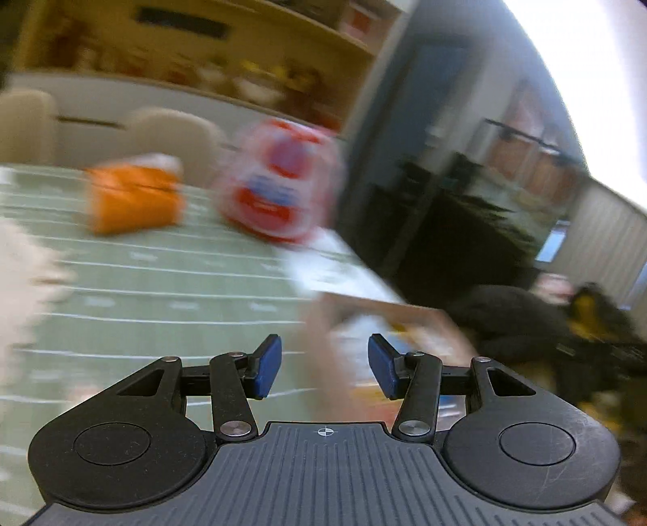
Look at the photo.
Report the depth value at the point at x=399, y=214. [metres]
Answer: 2.308 metres
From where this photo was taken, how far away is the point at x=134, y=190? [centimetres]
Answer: 35.2 centimetres
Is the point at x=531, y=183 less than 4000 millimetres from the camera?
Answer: yes
